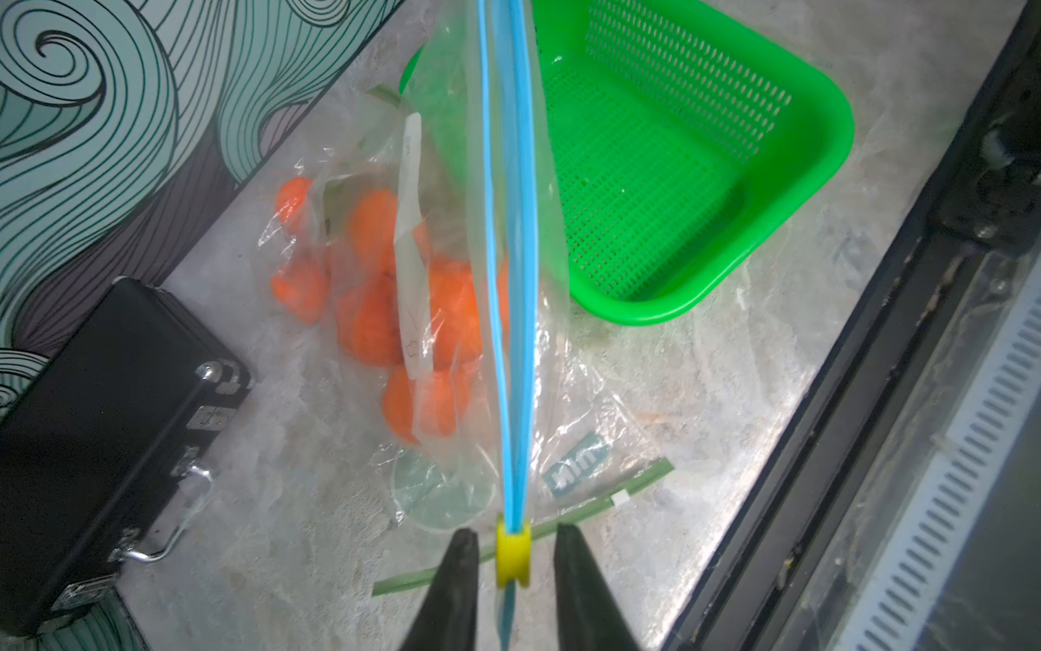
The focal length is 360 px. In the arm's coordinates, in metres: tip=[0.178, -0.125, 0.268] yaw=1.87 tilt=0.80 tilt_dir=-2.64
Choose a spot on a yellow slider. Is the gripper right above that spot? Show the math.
Yellow slider: pixel (513, 555)
Where the gripper would land: (514, 538)
Gap right in the image: about 0.001 m
Gap up in the image: about -0.003 m
Image right, in the arm's axes = (cos(yaw), sin(yaw)) = (cos(1.87), sin(1.87)) = (-0.295, 0.956)
Image up, in the arm's axes = (-sin(yaw), cos(yaw)) = (-0.956, -0.295)
Move = gap right * image right + gap up * image up = 0.001 * (-0.295, 0.956) + (-0.003) * (-0.956, -0.295) = (0.003, 0.002) m
Target = tip + move = (0.178, -0.125) + (0.003, 0.002) = (0.181, -0.123) m
Distance to move = sqrt(0.003^2 + 0.002^2) = 0.004 m
Lined up (within 0.02 m)? 0.004 < 0.02, so yes
